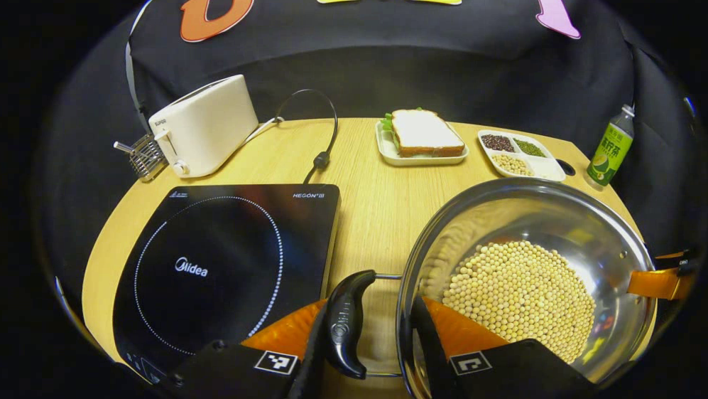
Which one's nearer, the point at <368, 343> or the point at <282, 235>? Return JSON.
Answer: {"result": "point at <368, 343>"}
Which one's nearer, the point at <405, 284> or the point at <348, 189>? Return JSON.
Answer: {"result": "point at <405, 284>"}
Which one's nearer, the point at <490, 240> or the point at <228, 325>? Return JSON.
Answer: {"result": "point at <228, 325>"}
the camera and the point at <358, 289> more than 200 millimeters apart? Return JSON.
Answer: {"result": false}
Tell me how far it is between the point at <358, 289> and the point at <282, 235>. (in millimeters) No need to be exact. Return JSON.
Answer: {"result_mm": 91}
